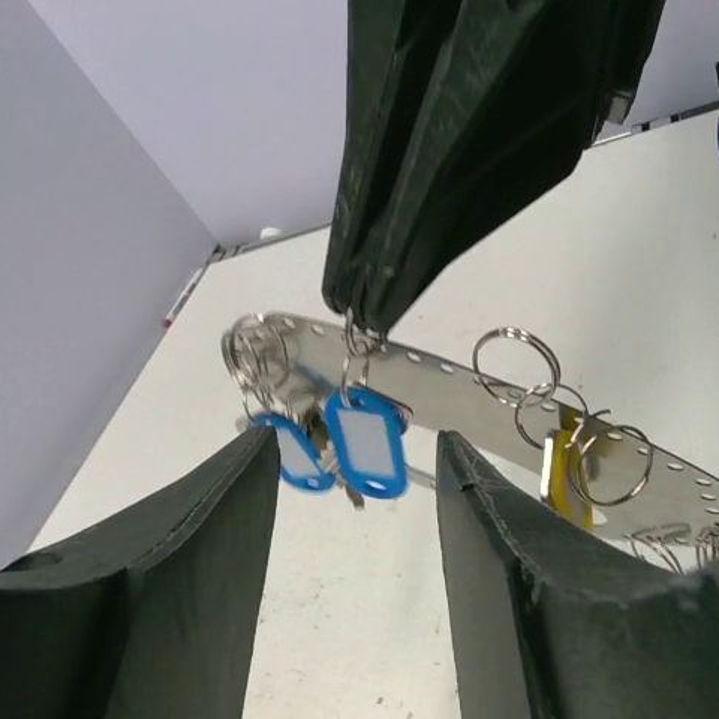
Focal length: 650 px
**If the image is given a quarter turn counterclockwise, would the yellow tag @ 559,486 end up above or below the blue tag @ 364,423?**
above

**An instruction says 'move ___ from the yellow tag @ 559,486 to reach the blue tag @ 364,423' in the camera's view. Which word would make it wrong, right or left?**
right

